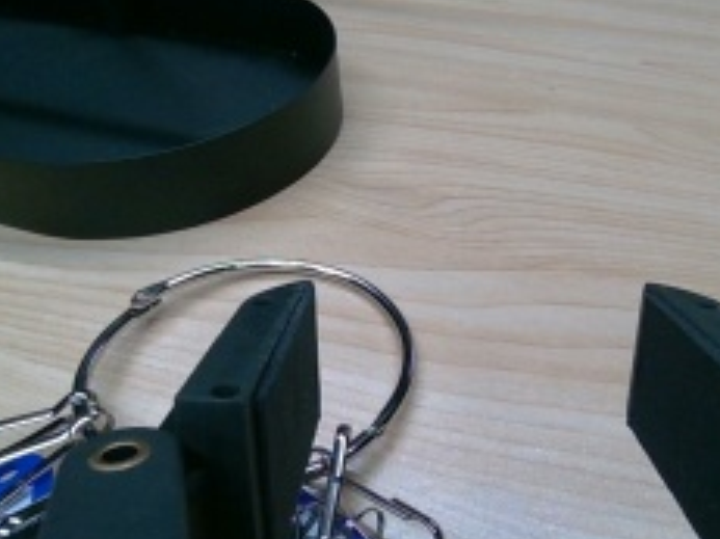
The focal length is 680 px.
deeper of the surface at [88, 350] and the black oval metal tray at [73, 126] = The black oval metal tray at [73, 126].
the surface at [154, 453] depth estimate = 0.071 metres.
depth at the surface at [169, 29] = 0.355 metres.
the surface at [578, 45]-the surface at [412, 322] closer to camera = The surface at [412, 322].
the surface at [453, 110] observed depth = 0.288 metres.
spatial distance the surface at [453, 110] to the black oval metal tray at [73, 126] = 0.158 metres.
